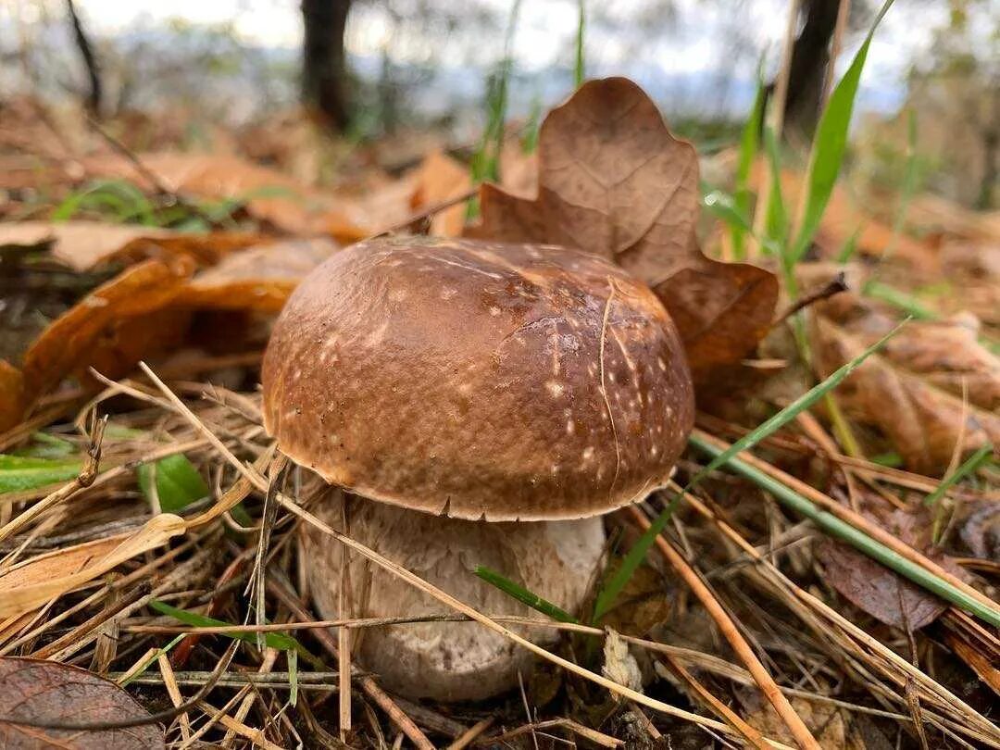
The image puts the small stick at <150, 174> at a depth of 34.0 centimeters.
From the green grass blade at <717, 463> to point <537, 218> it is 7.8 centimeters.
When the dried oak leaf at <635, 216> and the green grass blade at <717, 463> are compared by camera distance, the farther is the dried oak leaf.
